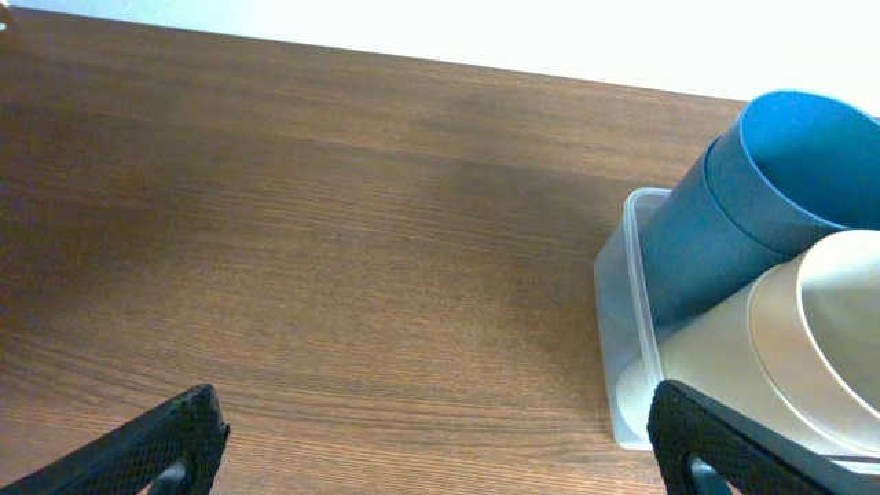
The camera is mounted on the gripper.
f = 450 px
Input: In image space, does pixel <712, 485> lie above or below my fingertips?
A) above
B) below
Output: B
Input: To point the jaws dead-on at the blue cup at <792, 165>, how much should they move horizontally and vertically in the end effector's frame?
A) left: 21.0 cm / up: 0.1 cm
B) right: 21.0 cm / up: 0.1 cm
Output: B
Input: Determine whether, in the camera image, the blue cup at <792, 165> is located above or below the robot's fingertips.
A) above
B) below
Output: A
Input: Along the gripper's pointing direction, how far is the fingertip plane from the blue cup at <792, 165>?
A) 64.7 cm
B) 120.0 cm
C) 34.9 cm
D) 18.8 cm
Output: D
